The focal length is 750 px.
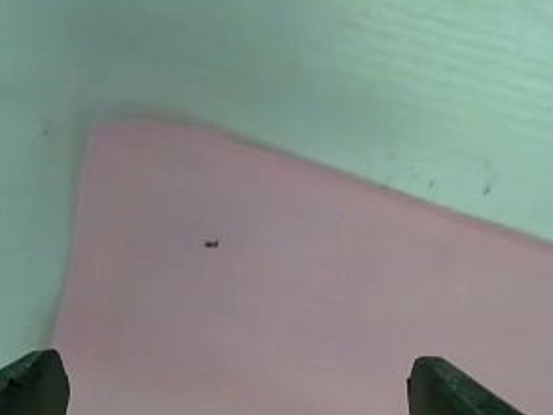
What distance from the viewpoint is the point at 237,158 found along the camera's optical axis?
0.240 metres

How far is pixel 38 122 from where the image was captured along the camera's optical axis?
239 millimetres

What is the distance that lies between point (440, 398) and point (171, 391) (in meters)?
0.157

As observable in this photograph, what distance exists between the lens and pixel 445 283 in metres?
0.248

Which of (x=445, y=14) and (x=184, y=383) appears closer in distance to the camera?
(x=445, y=14)

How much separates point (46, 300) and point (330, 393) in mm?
105

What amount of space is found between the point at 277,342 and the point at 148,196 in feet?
0.218

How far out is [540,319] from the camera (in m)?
0.250

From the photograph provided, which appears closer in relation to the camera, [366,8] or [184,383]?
[366,8]

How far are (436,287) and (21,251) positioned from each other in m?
0.140

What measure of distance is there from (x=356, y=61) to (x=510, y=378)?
120mm

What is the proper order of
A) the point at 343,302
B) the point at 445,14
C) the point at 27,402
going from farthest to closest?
the point at 343,302
the point at 445,14
the point at 27,402

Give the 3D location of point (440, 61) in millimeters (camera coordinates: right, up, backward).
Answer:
(49, 43, -231)

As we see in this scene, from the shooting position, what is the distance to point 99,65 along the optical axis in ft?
0.769

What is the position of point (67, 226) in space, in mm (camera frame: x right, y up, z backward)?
(-70, -7, -247)

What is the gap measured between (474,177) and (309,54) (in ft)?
0.212

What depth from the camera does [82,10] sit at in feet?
0.756

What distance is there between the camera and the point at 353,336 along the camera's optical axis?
0.831ft

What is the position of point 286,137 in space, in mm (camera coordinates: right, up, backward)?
(3, 22, -238)

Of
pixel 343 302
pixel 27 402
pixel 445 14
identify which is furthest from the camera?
pixel 343 302

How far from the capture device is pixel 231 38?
23.1 centimetres

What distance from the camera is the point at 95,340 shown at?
0.843 ft
